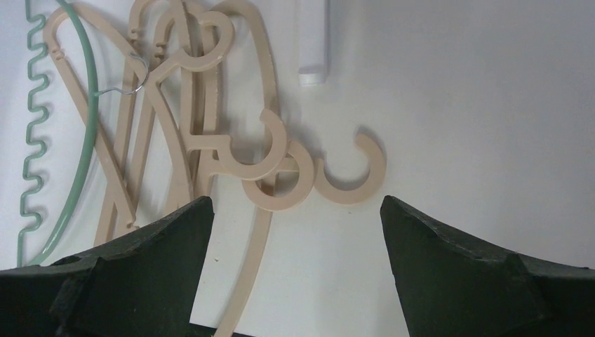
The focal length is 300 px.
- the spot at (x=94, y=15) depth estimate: 411 mm
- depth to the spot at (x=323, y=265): 311 mm
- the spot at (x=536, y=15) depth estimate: 320 mm
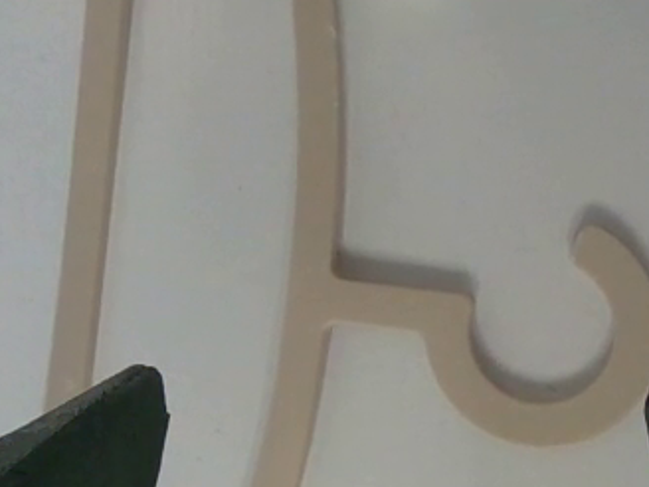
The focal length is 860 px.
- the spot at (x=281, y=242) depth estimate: 315 mm
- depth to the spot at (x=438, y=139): 297 mm
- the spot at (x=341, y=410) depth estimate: 303 mm
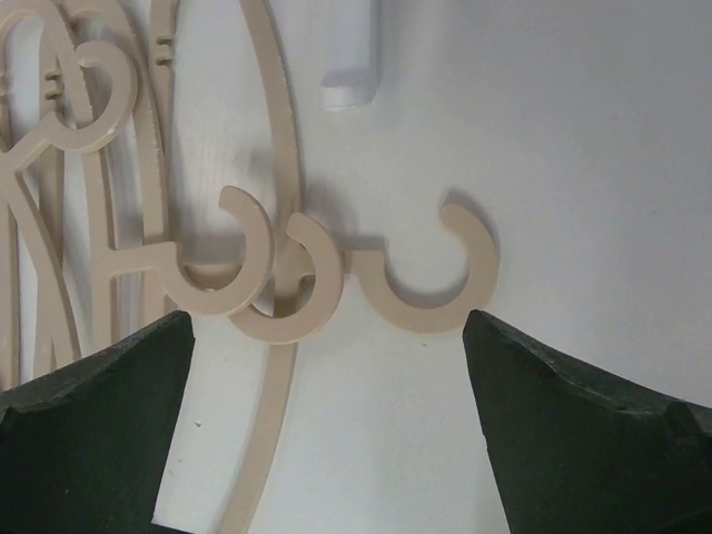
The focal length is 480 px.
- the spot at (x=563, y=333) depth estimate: 269 mm
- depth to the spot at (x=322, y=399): 291 mm
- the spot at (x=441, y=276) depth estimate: 283 mm
